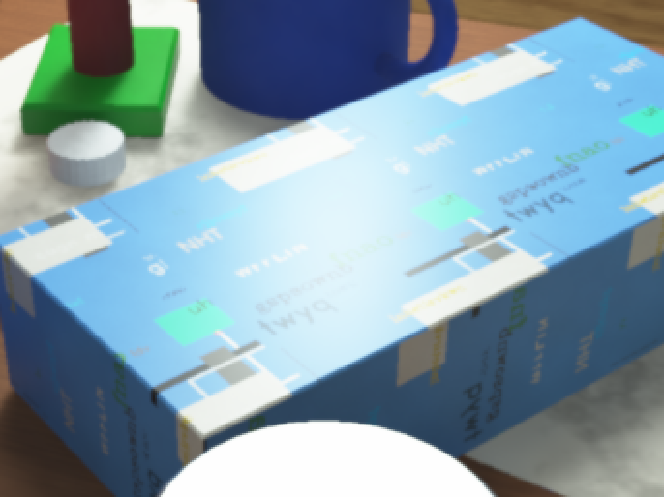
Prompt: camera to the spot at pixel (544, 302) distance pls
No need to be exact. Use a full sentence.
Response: Along the camera's viewing axis, the spot at pixel (544, 302) is 17 inches out.

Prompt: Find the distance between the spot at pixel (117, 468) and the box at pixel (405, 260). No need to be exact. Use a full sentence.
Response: Measured point to point, the spot at pixel (117, 468) and the box at pixel (405, 260) are 4 inches apart.

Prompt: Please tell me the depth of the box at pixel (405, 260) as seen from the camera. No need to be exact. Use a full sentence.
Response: The box at pixel (405, 260) is at a depth of 17 inches.

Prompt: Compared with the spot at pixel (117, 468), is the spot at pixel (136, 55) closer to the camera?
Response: no

